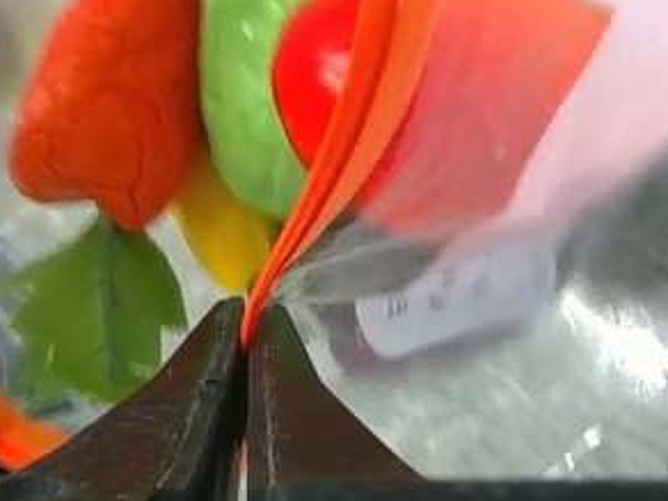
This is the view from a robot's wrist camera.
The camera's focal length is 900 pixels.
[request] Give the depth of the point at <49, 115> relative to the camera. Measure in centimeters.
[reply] It's 18.9 cm away.
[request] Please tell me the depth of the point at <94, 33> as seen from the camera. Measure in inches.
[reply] It's 7.5 in away.
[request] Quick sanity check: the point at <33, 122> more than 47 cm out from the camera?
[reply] No.
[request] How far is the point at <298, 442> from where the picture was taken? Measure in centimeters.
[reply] It's about 8.8 cm away.
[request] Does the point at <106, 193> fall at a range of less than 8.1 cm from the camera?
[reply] No.
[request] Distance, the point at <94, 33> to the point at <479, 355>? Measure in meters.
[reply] ~0.227 m
